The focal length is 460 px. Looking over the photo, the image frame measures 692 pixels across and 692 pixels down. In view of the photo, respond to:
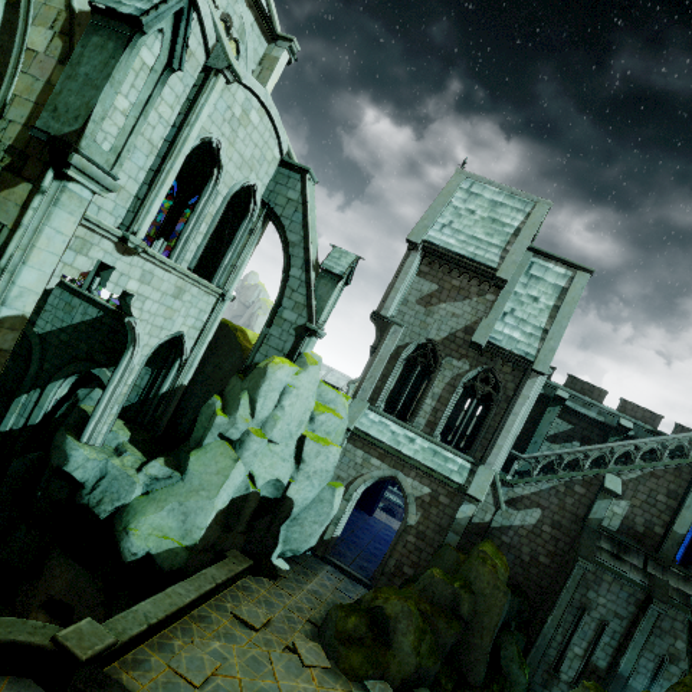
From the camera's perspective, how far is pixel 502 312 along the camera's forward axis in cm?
2277

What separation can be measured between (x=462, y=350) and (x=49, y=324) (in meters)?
19.7

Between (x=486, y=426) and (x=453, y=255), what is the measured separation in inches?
338

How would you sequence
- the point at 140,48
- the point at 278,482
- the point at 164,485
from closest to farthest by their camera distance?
the point at 140,48
the point at 164,485
the point at 278,482

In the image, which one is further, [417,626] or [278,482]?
[278,482]

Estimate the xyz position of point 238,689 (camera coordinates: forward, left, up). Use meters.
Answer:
(11.40, 2.76, -8.85)

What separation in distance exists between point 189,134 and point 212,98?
1.37 meters

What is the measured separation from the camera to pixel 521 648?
18521 mm

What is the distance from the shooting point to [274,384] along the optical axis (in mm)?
17342

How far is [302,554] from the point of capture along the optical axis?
21091 millimetres

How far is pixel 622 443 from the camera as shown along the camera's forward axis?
20.3m

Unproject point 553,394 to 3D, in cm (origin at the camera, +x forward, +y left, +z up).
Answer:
(2374, -1095, -264)

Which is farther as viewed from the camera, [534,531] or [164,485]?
[534,531]

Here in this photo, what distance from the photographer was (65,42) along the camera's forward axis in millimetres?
8229

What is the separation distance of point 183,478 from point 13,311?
9991 millimetres

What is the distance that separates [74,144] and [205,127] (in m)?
9.61

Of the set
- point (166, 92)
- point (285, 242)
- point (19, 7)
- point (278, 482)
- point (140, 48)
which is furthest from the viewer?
point (285, 242)

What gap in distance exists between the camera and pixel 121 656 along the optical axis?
35.6 ft

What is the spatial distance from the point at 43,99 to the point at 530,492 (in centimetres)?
2187

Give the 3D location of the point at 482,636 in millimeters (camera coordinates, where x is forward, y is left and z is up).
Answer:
(16348, -5114, -10885)

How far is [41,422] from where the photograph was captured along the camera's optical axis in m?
21.5

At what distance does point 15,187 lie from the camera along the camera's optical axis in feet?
26.1

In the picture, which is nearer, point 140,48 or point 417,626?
point 140,48
